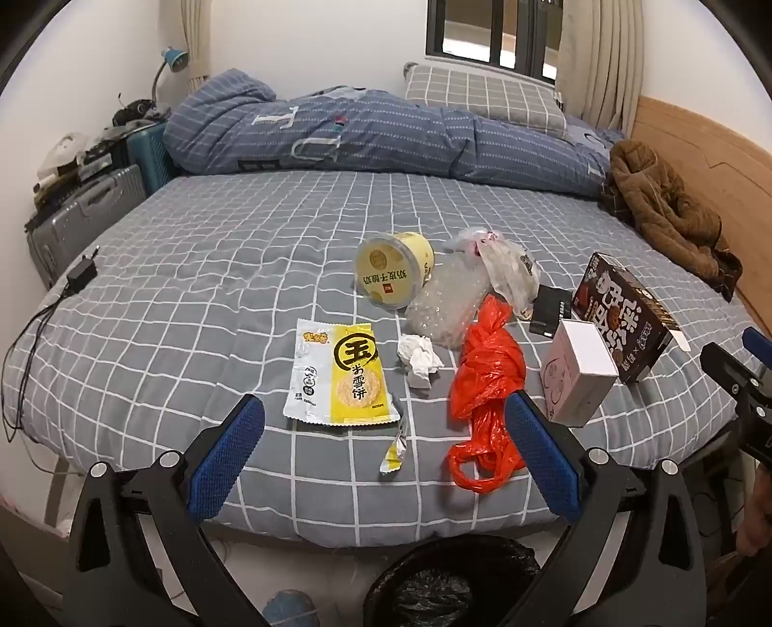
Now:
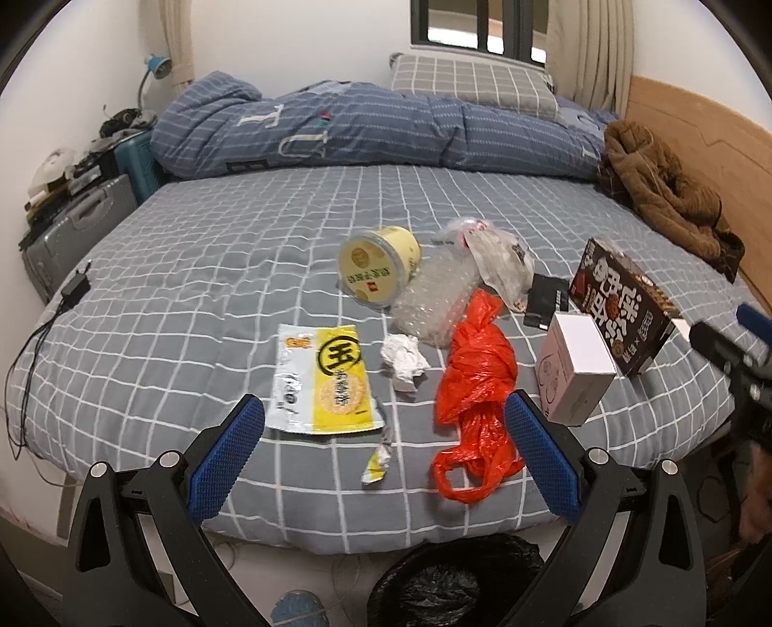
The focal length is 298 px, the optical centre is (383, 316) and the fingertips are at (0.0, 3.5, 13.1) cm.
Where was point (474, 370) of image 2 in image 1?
[488, 369]
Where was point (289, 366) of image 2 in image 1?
[307, 359]
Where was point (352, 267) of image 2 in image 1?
[369, 268]
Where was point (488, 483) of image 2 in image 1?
[501, 474]
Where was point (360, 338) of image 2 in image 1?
[376, 336]
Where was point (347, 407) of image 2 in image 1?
[364, 401]
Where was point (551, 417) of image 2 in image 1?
[554, 418]
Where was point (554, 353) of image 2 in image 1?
[560, 357]
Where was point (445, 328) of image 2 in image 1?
[458, 330]
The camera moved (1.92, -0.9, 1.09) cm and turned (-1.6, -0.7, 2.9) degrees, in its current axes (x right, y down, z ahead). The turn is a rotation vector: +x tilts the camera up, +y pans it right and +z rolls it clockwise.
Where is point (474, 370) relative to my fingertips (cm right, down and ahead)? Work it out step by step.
In image 1: (488, 369)
Lens distortion: too large to triangulate
Depth by eye: about 21.0 cm
Right of the camera: about 6.7 cm
Down from the camera: about 4.0 cm
From the fingertips = (right, down, depth) - fingertips = (6.7, 4.0, 21.0) - (0.0, 3.5, 13.1) = (6.7, 0.5, 7.9) cm
If I closed now, would that point be between the fingertips? no
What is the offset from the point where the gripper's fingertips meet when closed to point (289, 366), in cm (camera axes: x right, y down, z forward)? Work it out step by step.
In image 1: (307, 359)
Lens distortion: too large to triangulate
Depth by eye: about 24.7 cm
Right of the camera: about -8.1 cm
Down from the camera: about 4.3 cm
From the fingertips = (right, down, depth) - fingertips = (-8.1, 4.3, 24.7) - (0.0, 3.5, 13.1) = (-8.1, 0.8, 11.6) cm
If I closed now, would that point be between the fingertips? no
